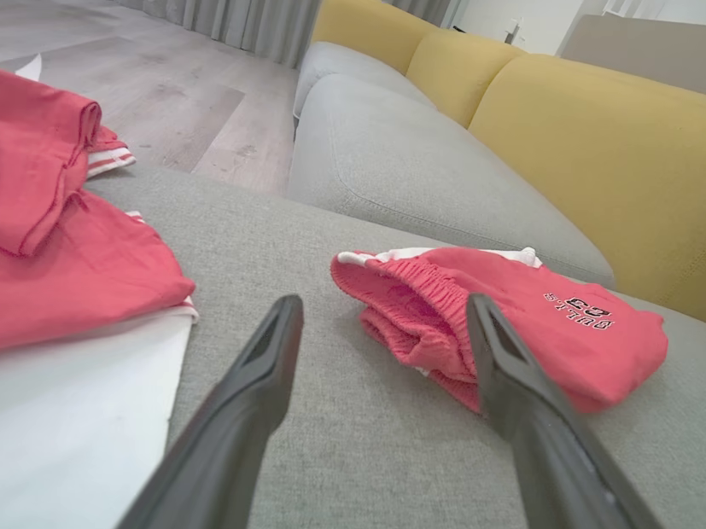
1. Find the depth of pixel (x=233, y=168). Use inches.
52.0 in
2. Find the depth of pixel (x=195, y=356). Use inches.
7.5 in
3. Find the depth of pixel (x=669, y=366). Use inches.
13.4 in
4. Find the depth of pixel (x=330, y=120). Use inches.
35.1 in
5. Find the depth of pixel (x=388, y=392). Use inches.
8.2 in
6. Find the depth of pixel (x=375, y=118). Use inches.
36.2 in
